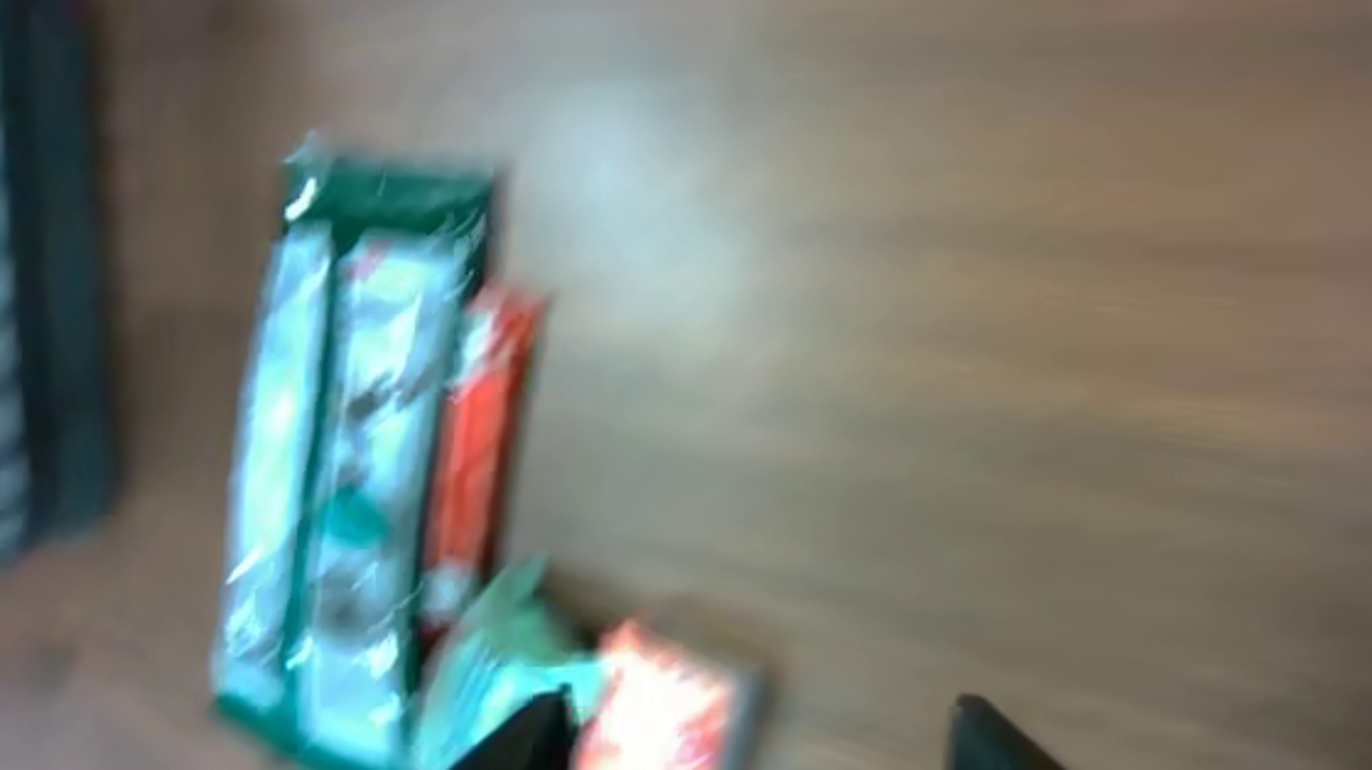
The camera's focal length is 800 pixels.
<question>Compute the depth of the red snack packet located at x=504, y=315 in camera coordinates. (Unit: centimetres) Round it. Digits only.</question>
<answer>33</answer>
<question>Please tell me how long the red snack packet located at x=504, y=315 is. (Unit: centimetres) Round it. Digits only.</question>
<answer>16</answer>
